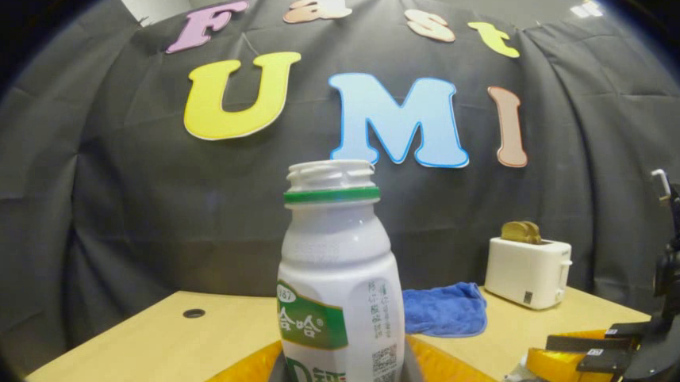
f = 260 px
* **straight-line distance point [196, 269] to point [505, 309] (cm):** 80.7
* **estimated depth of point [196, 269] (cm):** 57.7
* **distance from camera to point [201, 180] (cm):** 60.2
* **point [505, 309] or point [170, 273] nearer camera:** point [505, 309]
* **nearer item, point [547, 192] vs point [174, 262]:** point [174, 262]
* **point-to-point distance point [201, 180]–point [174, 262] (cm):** 27.3
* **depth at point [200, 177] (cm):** 60.3
